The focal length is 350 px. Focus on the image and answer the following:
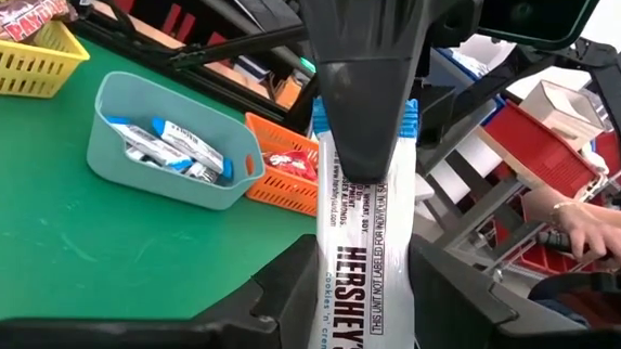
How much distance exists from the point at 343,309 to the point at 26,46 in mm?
332

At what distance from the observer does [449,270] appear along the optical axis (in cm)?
7.5

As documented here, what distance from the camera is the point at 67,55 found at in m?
0.31

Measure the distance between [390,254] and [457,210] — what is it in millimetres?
2614

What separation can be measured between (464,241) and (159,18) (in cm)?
202.6

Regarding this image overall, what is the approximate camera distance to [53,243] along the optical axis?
0.777 ft

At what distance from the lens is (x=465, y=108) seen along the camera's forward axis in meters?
0.70

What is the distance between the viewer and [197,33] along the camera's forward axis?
32.76 inches

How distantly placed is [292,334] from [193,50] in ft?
1.69

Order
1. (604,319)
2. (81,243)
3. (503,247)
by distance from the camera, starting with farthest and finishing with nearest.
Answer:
(503,247)
(604,319)
(81,243)

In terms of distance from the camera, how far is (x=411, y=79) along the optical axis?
9.9 cm

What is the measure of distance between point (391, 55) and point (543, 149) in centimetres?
196.3

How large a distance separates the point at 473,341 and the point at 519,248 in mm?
3121

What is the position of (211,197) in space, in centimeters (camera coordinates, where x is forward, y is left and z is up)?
(33.8, 9.4, -2.2)

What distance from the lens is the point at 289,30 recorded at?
52.4 cm

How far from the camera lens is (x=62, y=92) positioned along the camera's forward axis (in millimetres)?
352

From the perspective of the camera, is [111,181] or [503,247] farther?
[503,247]

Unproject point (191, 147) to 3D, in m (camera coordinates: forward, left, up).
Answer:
(0.359, 0.120, 0.027)

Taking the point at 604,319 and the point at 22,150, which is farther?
the point at 604,319

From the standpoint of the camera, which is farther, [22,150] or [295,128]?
[295,128]

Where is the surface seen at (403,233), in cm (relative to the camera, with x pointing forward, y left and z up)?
(9.7, -2.6, -1.7)

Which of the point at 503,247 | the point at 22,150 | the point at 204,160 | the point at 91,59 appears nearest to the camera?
the point at 22,150

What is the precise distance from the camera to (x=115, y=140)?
0.907 feet
